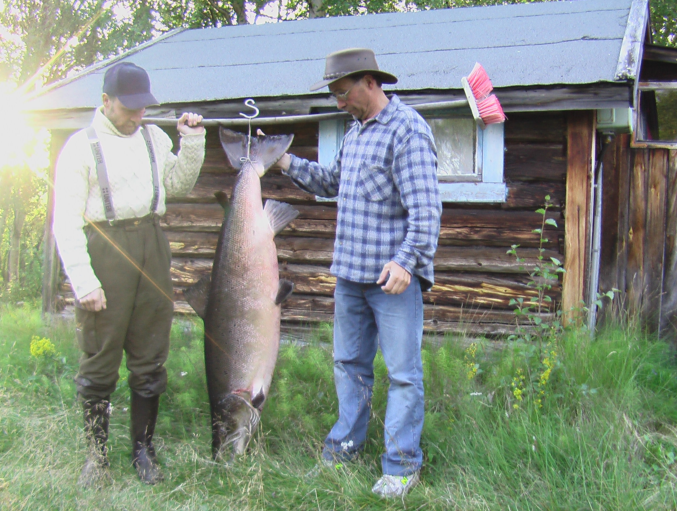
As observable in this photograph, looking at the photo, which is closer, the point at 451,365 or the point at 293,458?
the point at 293,458

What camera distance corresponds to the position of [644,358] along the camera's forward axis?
4.35m

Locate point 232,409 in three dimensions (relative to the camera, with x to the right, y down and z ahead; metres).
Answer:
(-0.58, 0.85, 3.29)

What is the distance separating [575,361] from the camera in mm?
3993

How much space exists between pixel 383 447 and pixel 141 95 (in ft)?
7.59

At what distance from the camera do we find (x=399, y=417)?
292cm

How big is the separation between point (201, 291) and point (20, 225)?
10656 millimetres

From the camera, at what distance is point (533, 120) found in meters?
5.25

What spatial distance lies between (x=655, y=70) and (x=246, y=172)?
5494 millimetres

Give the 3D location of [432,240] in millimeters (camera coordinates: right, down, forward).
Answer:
(448, -70, 2819)

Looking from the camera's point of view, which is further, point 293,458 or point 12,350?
point 12,350

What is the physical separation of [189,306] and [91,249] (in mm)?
3073

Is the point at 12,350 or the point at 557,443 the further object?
the point at 12,350

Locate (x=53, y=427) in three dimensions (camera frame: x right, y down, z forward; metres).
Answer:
(-1.65, 0.99, 3.46)

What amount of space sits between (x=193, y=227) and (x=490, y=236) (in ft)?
9.95

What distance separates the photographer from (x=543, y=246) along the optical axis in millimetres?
5254

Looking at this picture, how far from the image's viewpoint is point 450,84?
493cm

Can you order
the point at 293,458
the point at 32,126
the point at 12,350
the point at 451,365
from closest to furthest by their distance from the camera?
the point at 293,458, the point at 451,365, the point at 12,350, the point at 32,126

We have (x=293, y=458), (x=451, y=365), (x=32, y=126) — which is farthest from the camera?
(x=32, y=126)

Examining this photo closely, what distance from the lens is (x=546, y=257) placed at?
206 inches

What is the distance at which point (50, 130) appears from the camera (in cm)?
648

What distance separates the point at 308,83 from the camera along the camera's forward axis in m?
5.51

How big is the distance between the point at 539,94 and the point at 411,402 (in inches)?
115
